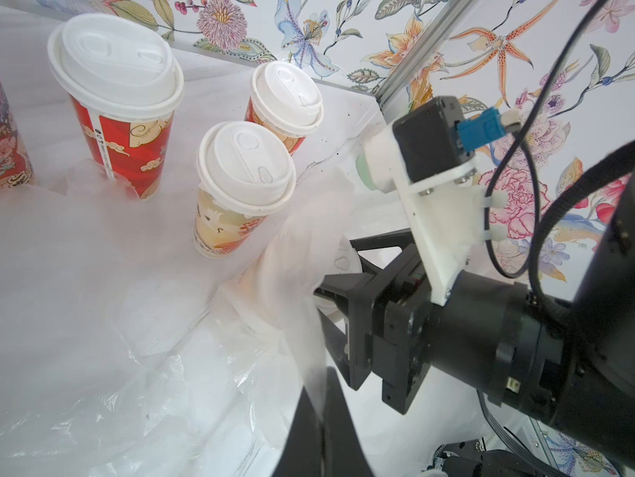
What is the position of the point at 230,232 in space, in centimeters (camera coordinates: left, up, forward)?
(9.1, 0.6, 28.1)

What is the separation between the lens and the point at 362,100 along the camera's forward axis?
69.7 cm

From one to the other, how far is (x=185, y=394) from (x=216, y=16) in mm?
572

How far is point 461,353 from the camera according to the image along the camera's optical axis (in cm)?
13.3

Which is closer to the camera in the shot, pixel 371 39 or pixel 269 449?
pixel 269 449

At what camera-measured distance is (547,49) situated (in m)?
0.489

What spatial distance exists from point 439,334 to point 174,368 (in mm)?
288

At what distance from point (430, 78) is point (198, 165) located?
68.0 cm

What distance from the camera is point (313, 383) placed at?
0.281 feet

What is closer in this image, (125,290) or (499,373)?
(499,373)

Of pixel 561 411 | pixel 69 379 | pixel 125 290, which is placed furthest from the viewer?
pixel 125 290

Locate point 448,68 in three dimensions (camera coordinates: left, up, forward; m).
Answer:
(-0.319, 0.387, 0.635)

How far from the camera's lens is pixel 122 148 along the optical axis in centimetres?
24.8

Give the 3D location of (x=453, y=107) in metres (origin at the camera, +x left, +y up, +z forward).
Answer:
(-0.065, 0.059, 0.125)

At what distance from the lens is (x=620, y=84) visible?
0.422 m

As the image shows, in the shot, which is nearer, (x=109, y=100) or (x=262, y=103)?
(x=109, y=100)

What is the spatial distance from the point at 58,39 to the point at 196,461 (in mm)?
365

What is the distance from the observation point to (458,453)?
43.2 cm

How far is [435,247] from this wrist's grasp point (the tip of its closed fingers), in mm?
83

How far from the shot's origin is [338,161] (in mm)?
560

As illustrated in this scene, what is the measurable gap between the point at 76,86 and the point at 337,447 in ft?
0.848

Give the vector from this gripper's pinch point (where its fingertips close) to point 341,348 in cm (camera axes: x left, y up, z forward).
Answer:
(-1.3, -1.4, 6.9)

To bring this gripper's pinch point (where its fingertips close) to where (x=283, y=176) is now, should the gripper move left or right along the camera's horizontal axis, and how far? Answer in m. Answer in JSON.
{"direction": "left", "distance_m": 0.032}

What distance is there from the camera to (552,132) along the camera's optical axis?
1.634ft

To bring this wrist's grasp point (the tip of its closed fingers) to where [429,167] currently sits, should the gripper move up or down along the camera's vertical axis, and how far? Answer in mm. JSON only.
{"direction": "up", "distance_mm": 80}

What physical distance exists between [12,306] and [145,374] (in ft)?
0.435

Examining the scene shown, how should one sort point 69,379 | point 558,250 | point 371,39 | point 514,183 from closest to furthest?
point 69,379, point 558,250, point 514,183, point 371,39
